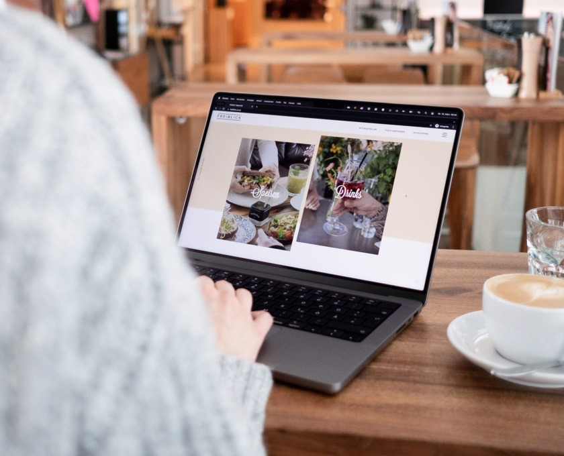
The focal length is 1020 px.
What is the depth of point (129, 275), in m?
0.898
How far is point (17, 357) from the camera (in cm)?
89.9
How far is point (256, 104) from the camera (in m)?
1.385
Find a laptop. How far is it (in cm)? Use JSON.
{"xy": [322, 221], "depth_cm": 131.2}
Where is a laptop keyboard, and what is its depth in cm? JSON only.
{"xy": [310, 306], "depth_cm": 123.9}
